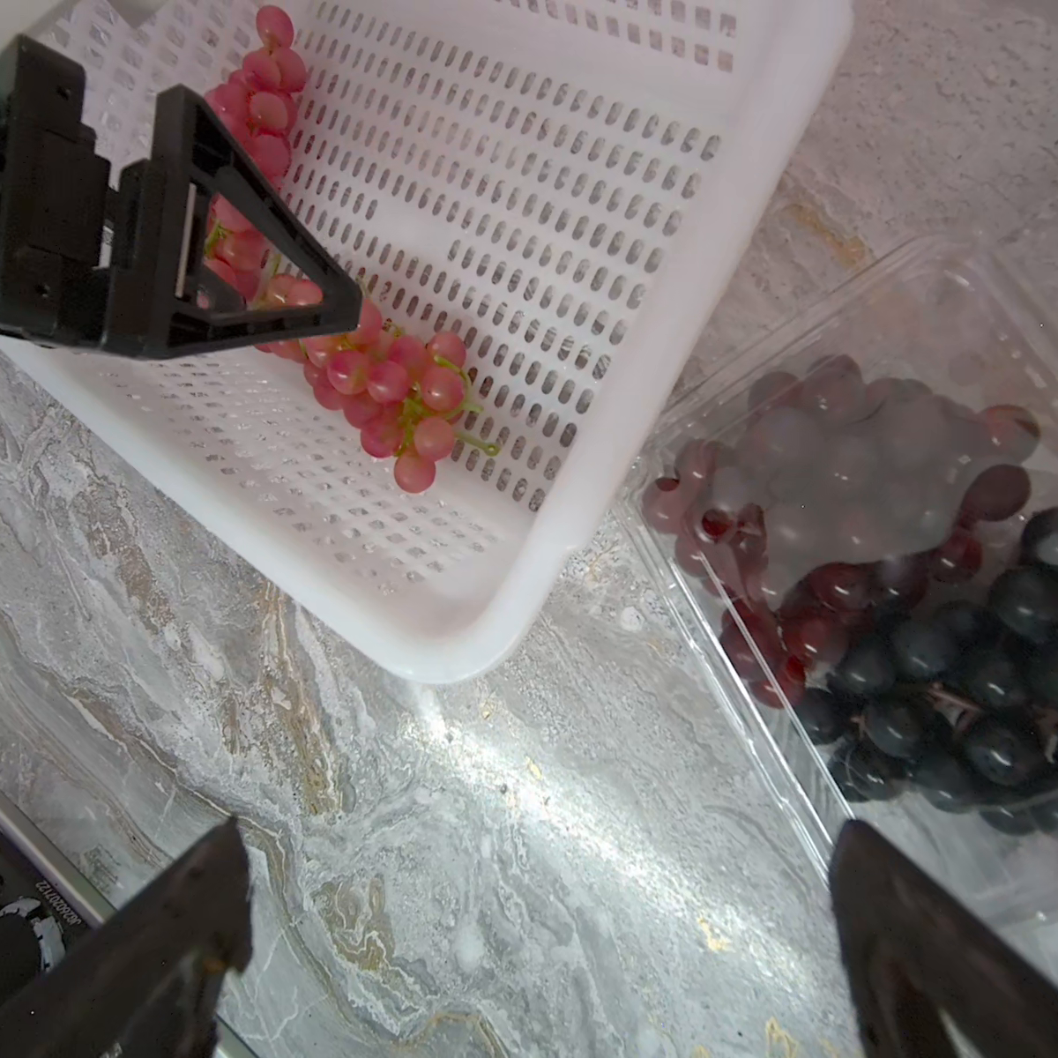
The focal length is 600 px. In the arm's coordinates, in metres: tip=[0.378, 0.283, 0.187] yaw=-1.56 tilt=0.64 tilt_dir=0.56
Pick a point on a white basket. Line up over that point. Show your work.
White basket: pixel (542, 152)
Spot straight below the gripper: (674, 674)
Offset right in the image: about -0.057 m
Offset up in the image: about 0.224 m
Image right, in the arm's axes = (cos(yaw), sin(yaw)) = (cos(-1.56), sin(-1.56)) = (0.011, -1.000)
Image up, in the arm's axes = (-sin(yaw), cos(yaw)) = (1.000, 0.011)
Move = offset right * image right + offset up * image up = -0.057 * (0.011, -1.000) + 0.224 * (1.000, 0.011) = (0.223, 0.059) m
New position = tip + move = (0.378, 0.283) + (0.223, 0.059) = (0.601, 0.342) m
Distance to move = sqrt(0.223^2 + 0.059^2) = 0.231 m
Lined up already (within 0.02 m)? 0.231 >= 0.02, so no
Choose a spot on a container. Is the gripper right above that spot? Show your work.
Container: pixel (901, 317)
Spot straight below the gripper: (674, 674)
Offset right in the image: about 0.087 m
Offset up in the image: about 0.134 m
Image right, in the arm's axes = (cos(yaw), sin(yaw)) = (cos(-1.56), sin(-1.56)) = (0.011, -1.000)
Image up, in the arm's axes = (-sin(yaw), cos(yaw)) = (1.000, 0.011)
Move = offset right * image right + offset up * image up = 0.087 * (0.011, -1.000) + 0.134 * (1.000, 0.011) = (0.135, -0.086) m
New position = tip + move = (0.378, 0.283) + (0.135, -0.086) = (0.513, 0.197) m
Distance to move = sqrt(0.135^2 + (-0.086)^2) = 0.160 m
Lined up (within 0.02 m)? 0.160 >= 0.02, so no
